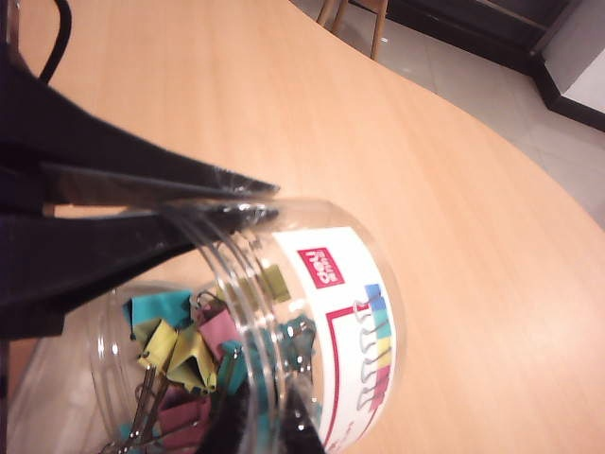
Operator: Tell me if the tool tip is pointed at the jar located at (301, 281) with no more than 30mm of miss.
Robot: Yes
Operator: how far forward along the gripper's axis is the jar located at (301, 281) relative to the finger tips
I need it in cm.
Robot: About 6.0cm
